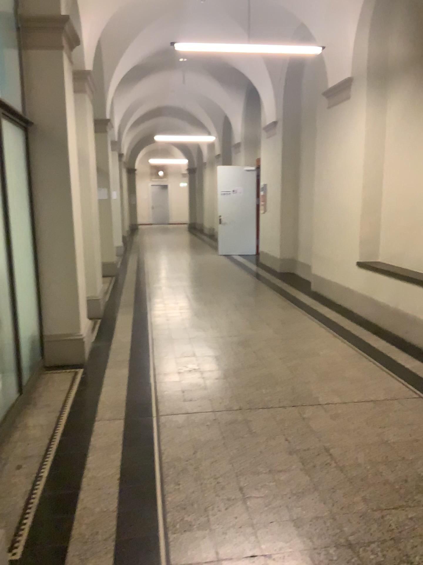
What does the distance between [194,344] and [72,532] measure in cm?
270

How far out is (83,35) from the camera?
4.96m

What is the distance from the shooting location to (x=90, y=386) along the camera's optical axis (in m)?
3.86

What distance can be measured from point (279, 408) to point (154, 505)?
4.38 feet

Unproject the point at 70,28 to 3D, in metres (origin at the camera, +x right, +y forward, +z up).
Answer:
(-1.21, 4.08, 2.14)

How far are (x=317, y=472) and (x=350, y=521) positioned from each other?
398 mm

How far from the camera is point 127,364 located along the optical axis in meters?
4.32

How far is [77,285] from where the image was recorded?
4.53 meters

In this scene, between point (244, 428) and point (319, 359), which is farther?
point (319, 359)

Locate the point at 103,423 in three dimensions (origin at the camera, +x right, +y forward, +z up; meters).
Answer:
(-0.73, 3.23, -1.01)

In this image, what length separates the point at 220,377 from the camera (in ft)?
13.1

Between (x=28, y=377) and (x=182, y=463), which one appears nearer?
(x=182, y=463)

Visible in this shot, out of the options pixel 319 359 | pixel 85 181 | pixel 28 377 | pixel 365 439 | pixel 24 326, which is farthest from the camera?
pixel 85 181

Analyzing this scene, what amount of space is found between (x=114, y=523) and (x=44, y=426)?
1163 millimetres

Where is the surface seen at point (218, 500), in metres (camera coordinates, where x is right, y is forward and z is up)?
(0.04, 2.40, -1.14)

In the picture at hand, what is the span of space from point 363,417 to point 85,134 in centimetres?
371

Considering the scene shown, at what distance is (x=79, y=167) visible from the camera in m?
4.64

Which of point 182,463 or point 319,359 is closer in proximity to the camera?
point 182,463

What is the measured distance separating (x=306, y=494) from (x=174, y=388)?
1.58 m

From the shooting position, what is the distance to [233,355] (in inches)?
178

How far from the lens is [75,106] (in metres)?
4.47

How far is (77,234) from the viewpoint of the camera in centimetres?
453

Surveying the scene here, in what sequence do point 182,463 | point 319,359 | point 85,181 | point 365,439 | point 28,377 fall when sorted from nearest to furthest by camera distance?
1. point 182,463
2. point 365,439
3. point 28,377
4. point 319,359
5. point 85,181
